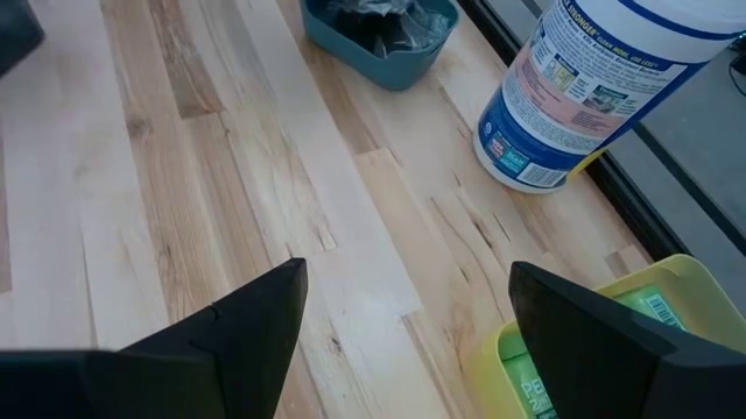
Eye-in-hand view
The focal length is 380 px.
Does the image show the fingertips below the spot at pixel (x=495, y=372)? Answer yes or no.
No.
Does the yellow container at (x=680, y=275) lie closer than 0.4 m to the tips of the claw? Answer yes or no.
Yes
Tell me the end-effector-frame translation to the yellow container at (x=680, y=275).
21.8 cm to the right / 8.7 cm down / 15.0 cm forward.
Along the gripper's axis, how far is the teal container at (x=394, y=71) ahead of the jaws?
Approx. 29.6 cm.
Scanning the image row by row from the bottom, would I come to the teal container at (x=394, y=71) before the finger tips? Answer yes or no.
No.
